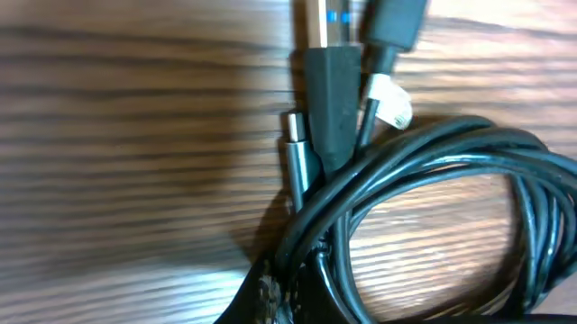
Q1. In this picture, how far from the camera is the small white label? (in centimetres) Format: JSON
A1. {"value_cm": 8.2}

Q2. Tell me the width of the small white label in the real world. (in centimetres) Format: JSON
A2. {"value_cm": 1.0}

